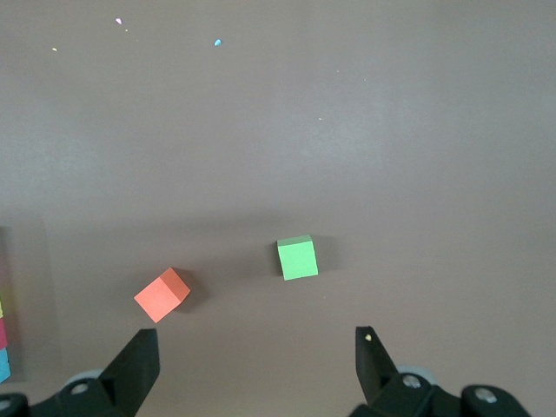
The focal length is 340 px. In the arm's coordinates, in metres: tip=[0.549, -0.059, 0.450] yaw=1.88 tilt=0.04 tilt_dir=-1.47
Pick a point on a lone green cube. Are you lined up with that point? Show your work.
Lone green cube: at (297, 257)
Going straight down, the gripper lands at: (282, 216)
Error right in the image ≈ 0.026 m
Error up in the image ≈ -0.063 m
Image right, in the arm's axes = (cos(yaw), sin(yaw)) = (cos(1.88), sin(1.88)) = (-0.304, 0.953)
Image up, in the arm's axes = (-sin(yaw), cos(yaw)) = (-0.953, -0.304)
Move = error right · image right + error up · image up = 0.026 · (-0.304, 0.953) + (-0.063) · (-0.953, -0.304) = (0.052, 0.044) m
Target = tip + move = (0.549, -0.059) + (0.052, 0.044) = (0.601, -0.015) m
Distance to move = √(0.052² + 0.044²) = 0.068 m
Lined up (within 0.02 m)? 0.068 ≥ 0.02, so no
